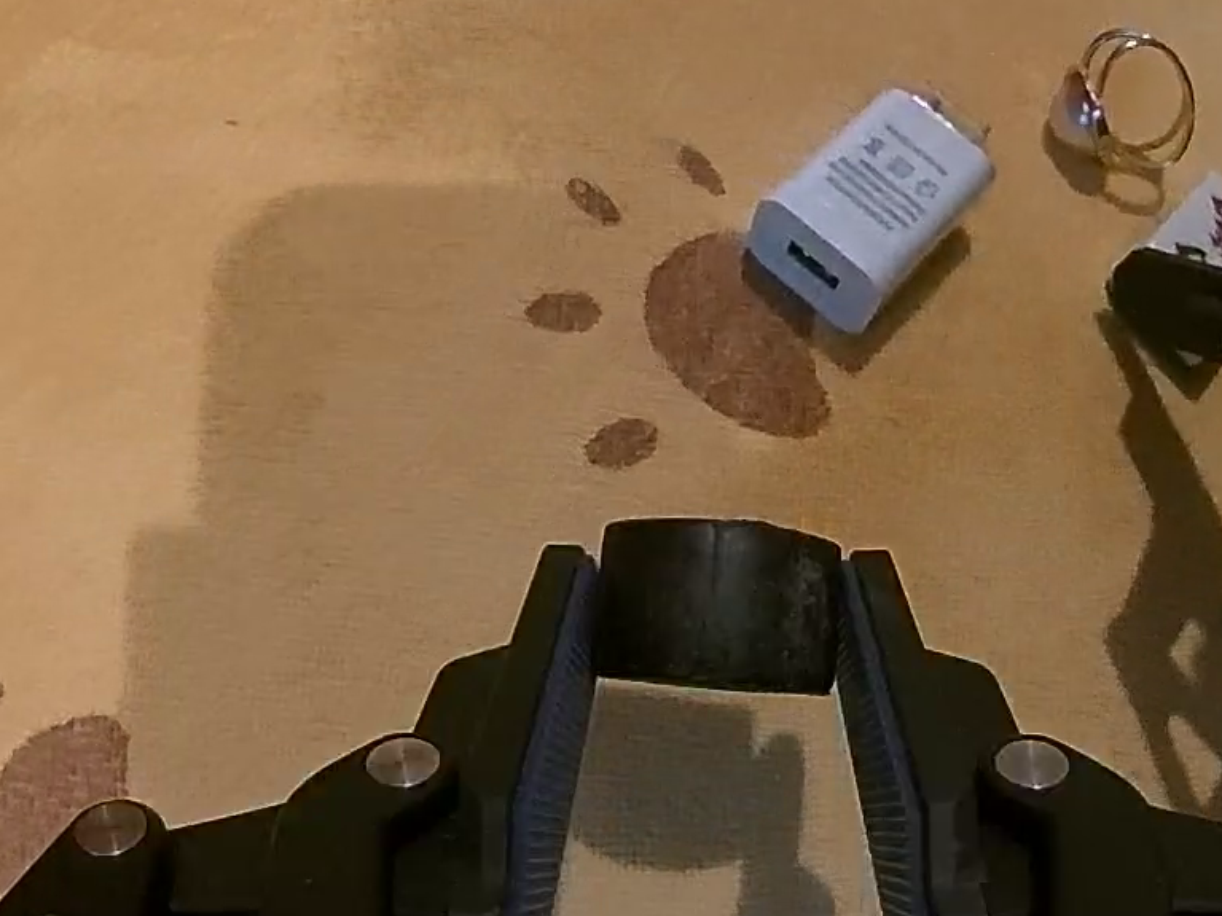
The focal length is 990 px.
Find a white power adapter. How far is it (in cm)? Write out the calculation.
Pixel: (880, 195)
Opposite edges: (813, 154), (928, 253)
Apparent span = sqrt((928 - 813)^2 + (253 - 154)^2) = 152 px
True span ≈ 2.9 cm
Distance = focal length * true span / apparent span = 990 * 2.9 / 152 = 18.9 cm
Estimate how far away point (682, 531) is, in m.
0.111
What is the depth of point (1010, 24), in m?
0.245
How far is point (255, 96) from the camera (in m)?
0.189
